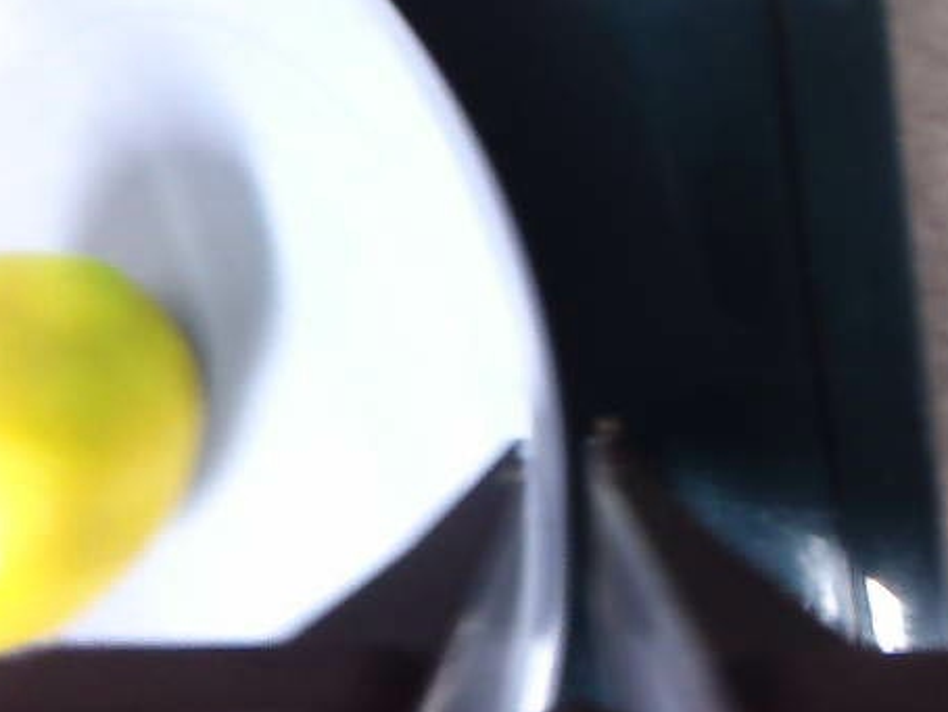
tool tip to the lemon at (24, 452) along axis = 24 millimetres
finger alignment to the light blue plate at (381, 201) = left: 30 millimetres and up: 29 millimetres
the lemon at (24, 452) left/right of gripper = left
the light blue plate at (381, 201) range from camera = 151 millimetres
